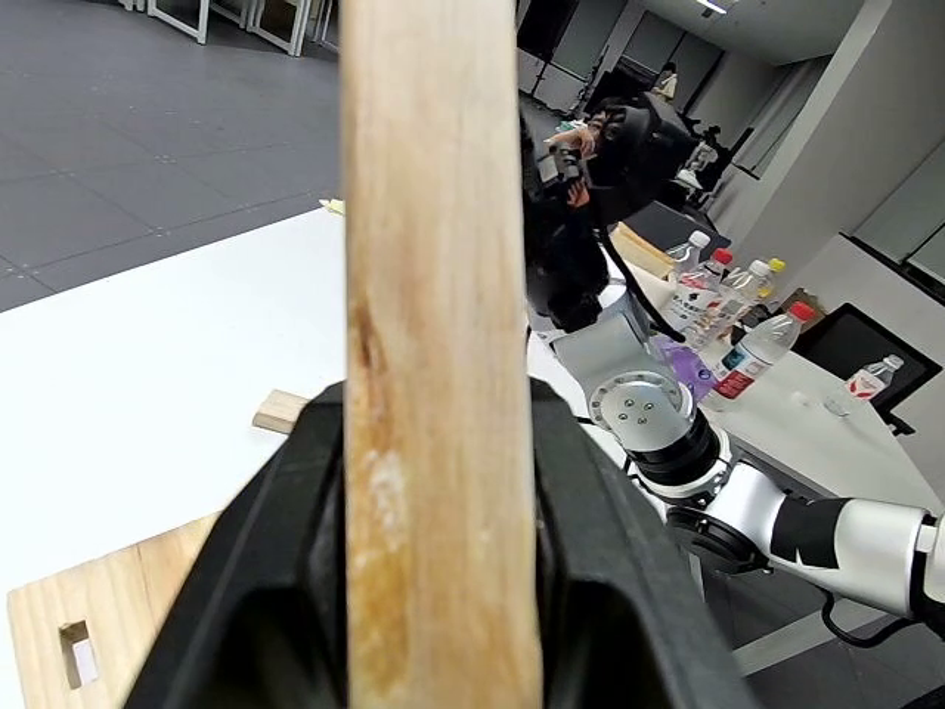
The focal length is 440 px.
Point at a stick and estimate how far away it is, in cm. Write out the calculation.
Location: (437, 432)
Edges: (349, 356), (524, 352)
Apparent size = √((524 - 349)² + (356 - 352)²) = 175 px
Physical size ≈ 2.4 cm
Depth = focal length × physical size / apparent size = 440 × 2.4 / 175 = 6.0 cm
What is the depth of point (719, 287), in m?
0.826
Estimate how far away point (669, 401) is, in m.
0.309
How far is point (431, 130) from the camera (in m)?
0.063
